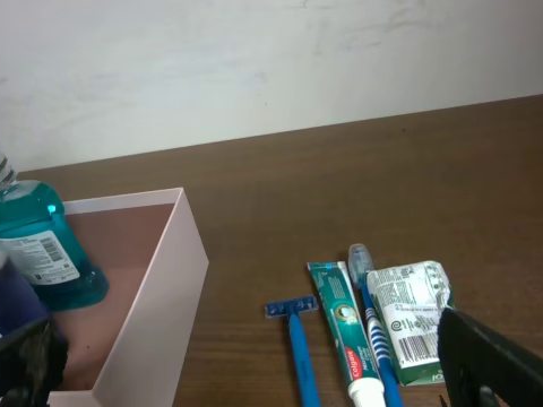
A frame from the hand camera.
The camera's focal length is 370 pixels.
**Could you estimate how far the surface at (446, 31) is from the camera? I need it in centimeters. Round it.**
53 cm.

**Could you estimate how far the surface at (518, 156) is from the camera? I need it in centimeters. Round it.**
45 cm.

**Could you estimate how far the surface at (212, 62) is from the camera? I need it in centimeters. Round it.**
56 cm.

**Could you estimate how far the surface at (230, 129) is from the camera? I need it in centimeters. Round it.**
62 cm.

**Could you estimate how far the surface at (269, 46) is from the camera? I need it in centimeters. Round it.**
55 cm.

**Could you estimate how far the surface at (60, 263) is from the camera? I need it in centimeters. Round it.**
31 cm.

